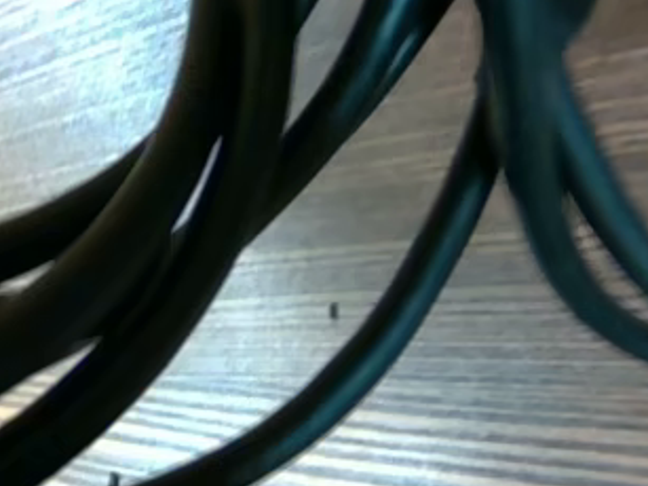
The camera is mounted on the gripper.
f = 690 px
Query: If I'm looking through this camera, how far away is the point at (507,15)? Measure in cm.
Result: 6.7 cm
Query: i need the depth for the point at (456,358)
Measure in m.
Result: 0.174 m
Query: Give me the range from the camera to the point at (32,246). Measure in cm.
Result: 5.9 cm
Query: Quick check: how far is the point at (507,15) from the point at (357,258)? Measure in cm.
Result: 11.3 cm
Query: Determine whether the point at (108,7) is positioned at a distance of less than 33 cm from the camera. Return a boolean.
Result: True
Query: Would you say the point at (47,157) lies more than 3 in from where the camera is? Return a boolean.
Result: True
